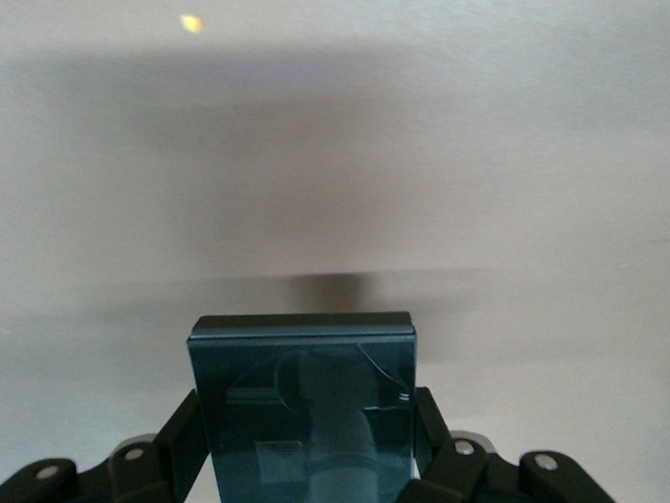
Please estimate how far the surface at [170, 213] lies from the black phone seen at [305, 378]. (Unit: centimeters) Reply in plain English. The vector from the surface at [170, 213] to the black phone seen at [305, 378] has a length of 8.0 centimeters.
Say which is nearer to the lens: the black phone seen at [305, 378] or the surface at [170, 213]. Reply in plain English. Comparing the black phone seen at [305, 378] with the surface at [170, 213], the nearer to the camera is the black phone seen at [305, 378].
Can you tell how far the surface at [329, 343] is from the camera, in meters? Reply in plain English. The surface at [329, 343] is at a depth of 0.123 meters.
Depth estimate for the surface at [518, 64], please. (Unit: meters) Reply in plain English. The surface at [518, 64] sits 0.128 meters from the camera.
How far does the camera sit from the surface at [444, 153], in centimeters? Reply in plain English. The estimated depth of the surface at [444, 153] from the camera is 14.1 centimeters.
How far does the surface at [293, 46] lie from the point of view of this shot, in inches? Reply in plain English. The surface at [293, 46] appears at a camera distance of 5.0 inches.
